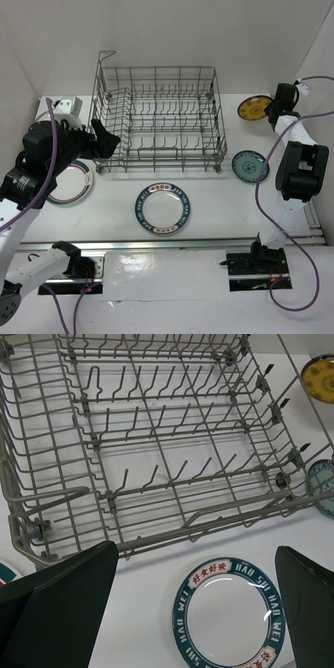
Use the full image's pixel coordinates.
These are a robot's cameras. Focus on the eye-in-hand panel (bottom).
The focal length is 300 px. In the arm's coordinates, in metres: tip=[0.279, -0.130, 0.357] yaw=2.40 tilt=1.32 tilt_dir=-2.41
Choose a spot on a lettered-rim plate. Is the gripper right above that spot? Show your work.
Lettered-rim plate: pixel (229, 622)
Spot straight below the gripper: (125, 615)
Error right in the image ≈ 0.168 m
Error up in the image ≈ -0.005 m
Image right, in the arm's axes = (cos(yaw), sin(yaw)) = (cos(2.40), sin(2.40)) = (-0.737, 0.675)
Image up, in the arm's axes = (-sin(yaw), cos(yaw)) = (-0.675, -0.737)
Move = error right × image right + error up × image up = 0.168 × (-0.737, 0.675) + (-0.005) × (-0.675, -0.737) = (-0.120, 0.117) m
Goal = tip + move = (0.279, -0.130) + (-0.120, 0.117) = (0.159, -0.013) m
Length of the move = √((-0.120)² + 0.117²) = 0.168 m
Lined up (within 0.02 m)? 0.168 ≥ 0.02, so no
